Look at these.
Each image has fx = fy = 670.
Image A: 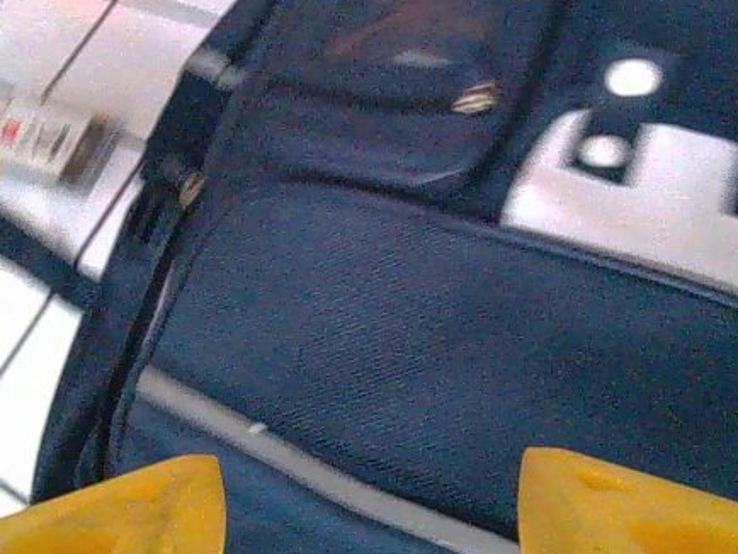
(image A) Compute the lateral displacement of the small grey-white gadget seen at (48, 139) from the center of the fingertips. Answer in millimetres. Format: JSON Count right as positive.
{"right_mm": -195}
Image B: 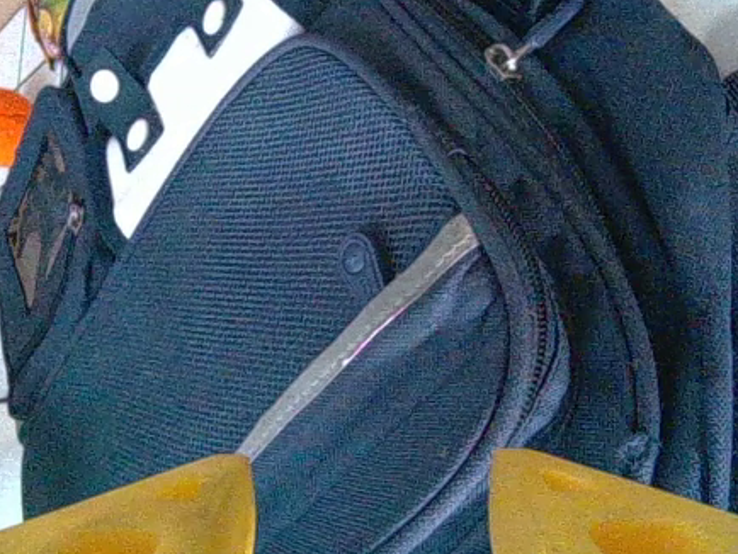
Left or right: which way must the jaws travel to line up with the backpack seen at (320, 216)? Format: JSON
{"estimate": "left"}
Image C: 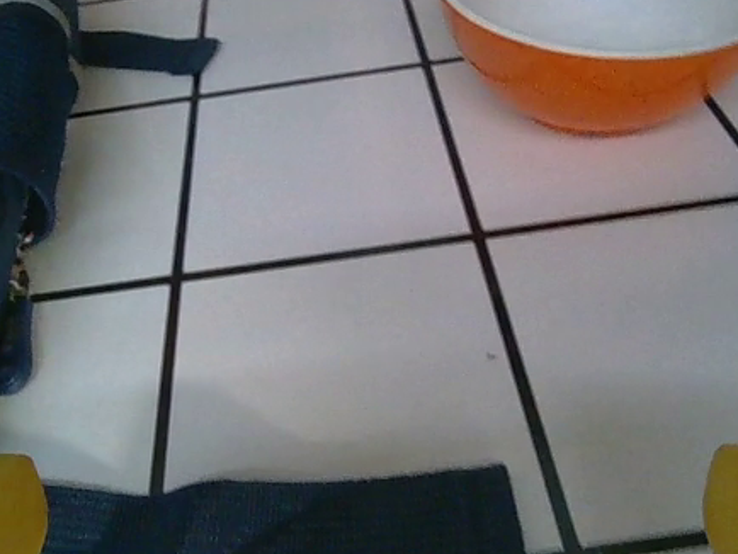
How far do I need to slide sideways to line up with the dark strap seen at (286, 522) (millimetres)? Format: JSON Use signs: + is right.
{"right_mm": -19}
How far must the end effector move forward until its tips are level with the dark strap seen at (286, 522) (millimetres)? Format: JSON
{"estimate_mm": 48}
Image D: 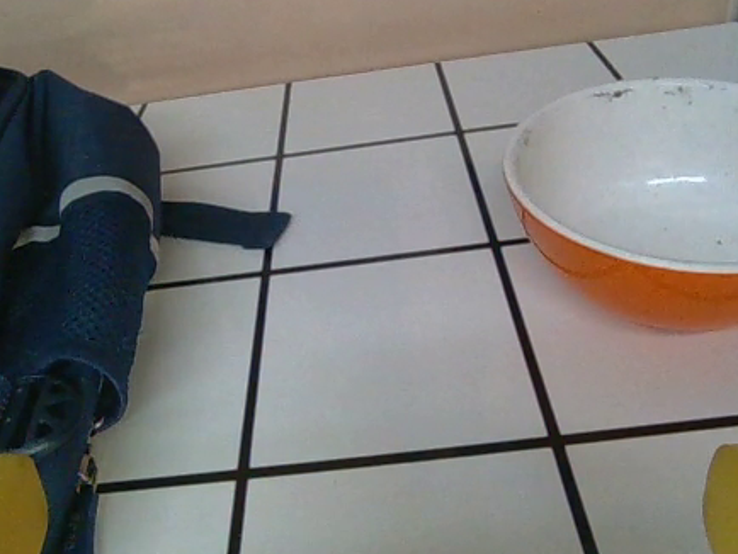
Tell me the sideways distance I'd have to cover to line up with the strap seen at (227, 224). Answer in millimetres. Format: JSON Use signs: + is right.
{"right_mm": -64}
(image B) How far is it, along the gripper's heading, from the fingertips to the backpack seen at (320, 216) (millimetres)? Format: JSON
{"estimate_mm": 108}
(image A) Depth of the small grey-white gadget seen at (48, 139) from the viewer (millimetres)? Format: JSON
{"estimate_mm": 420}
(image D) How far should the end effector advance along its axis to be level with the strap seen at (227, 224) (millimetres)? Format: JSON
{"estimate_mm": 226}
